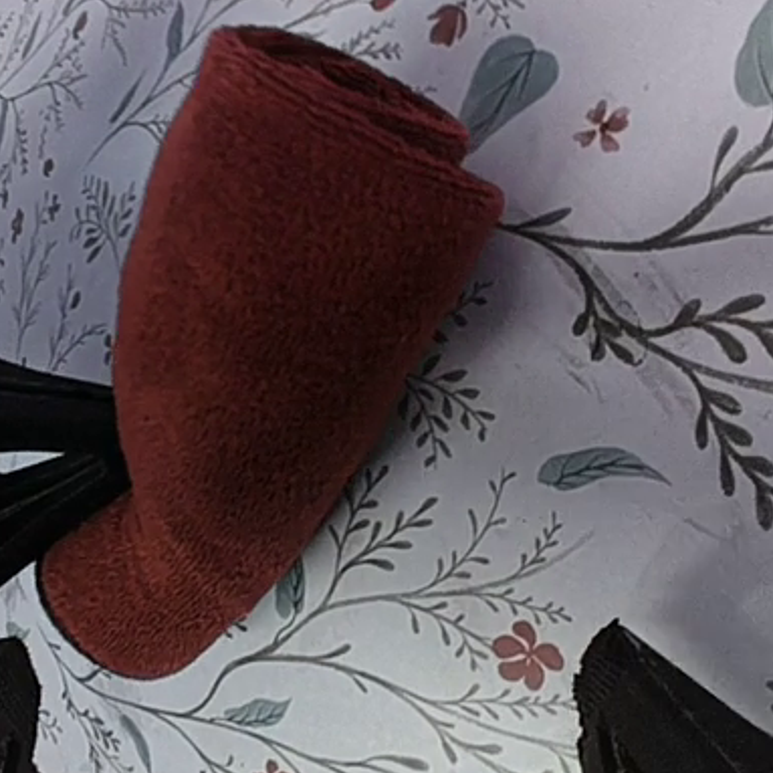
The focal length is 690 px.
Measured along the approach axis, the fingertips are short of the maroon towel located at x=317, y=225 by 3.7 centimeters.
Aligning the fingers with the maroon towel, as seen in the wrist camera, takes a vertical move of 5.7 centimeters up.
